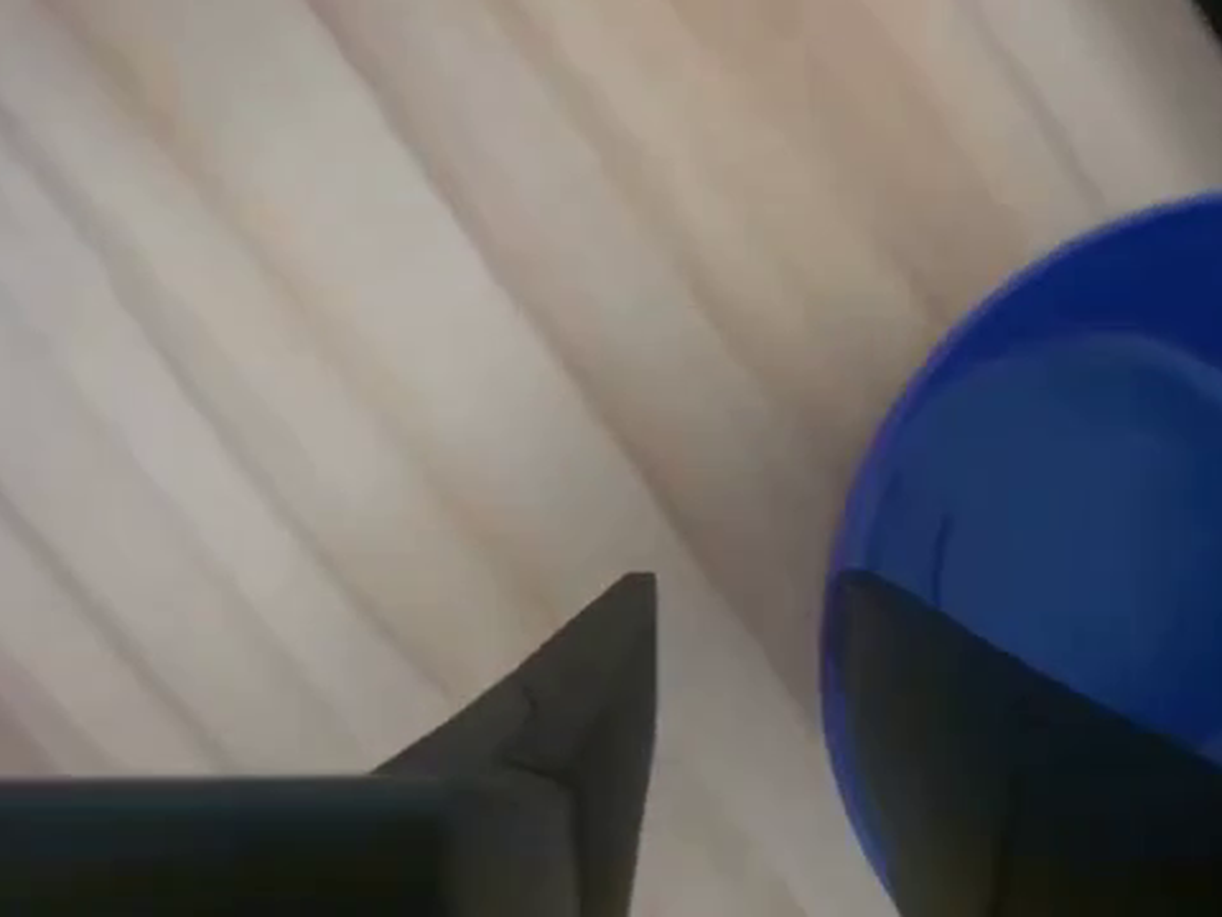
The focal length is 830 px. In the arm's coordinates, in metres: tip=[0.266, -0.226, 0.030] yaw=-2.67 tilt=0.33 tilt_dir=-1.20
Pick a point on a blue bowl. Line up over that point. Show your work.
Blue bowl: pixel (1177, 482)
Going straight down, the gripper lands at: (725, 558)
Error right in the picture ≈ 0.081 m
Error up in the picture ≈ 0.015 m
Picture right, in the arm's axes = (cos(yaw), sin(yaw)) = (cos(-2.67), sin(-2.67)) = (-0.891, -0.454)
Picture up, in the arm's axes = (-sin(yaw), cos(yaw)) = (0.454, -0.891)
Move = error right * picture right + error up * picture up = 0.081 * (-0.891, -0.454) + 0.015 * (0.454, -0.891) = (-0.065, -0.050) m
Target = tip + move = (0.266, -0.226) + (-0.065, -0.050) = (0.201, -0.276) m
Length of the move = sqrt((-0.065)^2 + (-0.050)^2) = 0.082 m
Lined up before moving (within 0.02 m)? 0.082 >= 0.02, so no
